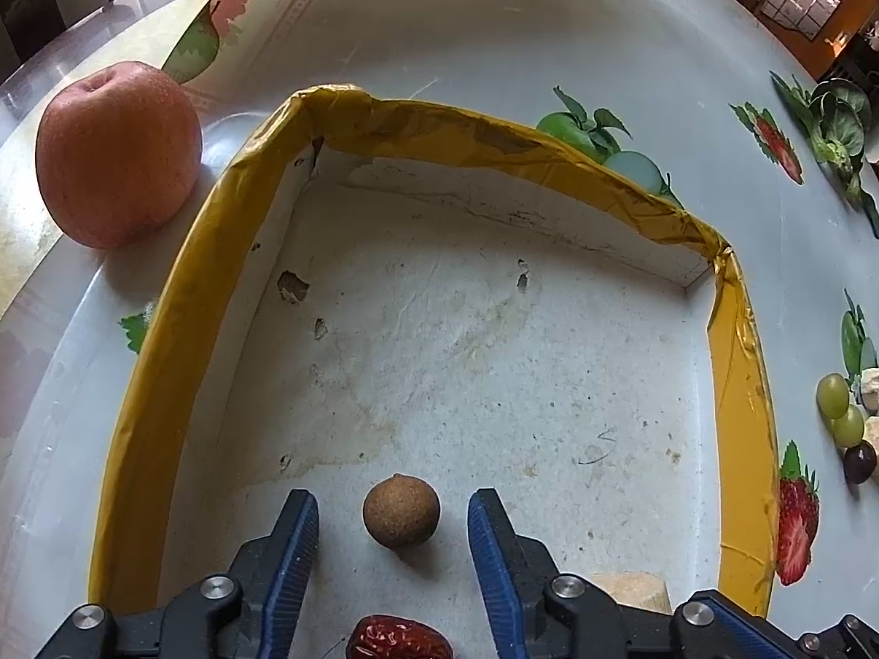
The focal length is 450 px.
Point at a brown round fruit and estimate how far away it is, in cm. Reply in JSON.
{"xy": [400, 511], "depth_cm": 11.4}
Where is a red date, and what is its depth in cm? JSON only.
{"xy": [400, 649], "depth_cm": 10.5}
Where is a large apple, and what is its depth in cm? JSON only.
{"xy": [117, 156], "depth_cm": 11.4}
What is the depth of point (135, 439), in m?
0.086
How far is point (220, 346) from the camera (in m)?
0.122
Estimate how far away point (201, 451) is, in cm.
12.0
